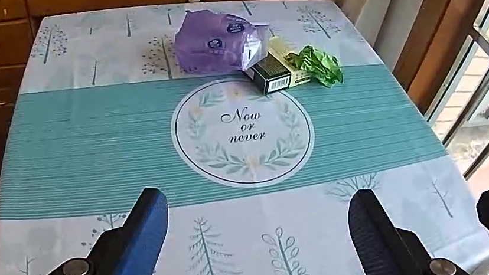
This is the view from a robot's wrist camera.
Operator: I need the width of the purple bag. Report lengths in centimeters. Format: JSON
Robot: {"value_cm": 9.3}
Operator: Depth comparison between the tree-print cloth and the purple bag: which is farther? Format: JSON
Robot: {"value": "purple bag"}
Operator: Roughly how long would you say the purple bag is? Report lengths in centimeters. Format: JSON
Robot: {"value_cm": 14.8}
